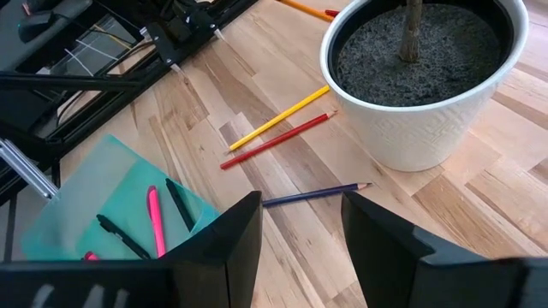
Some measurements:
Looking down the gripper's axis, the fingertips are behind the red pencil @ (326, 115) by 10.2 in.
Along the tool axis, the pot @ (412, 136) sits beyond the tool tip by 3.9 in.
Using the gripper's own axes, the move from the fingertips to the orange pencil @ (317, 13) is 2.1 in to the right, 4.6 in up and 16.7 in forward.
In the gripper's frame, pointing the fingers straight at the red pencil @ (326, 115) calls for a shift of 2.0 in to the right and 0.9 in down.
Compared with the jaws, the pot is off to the right.
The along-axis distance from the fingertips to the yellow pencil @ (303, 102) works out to 11.4 in.
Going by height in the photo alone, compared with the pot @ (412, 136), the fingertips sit lower.
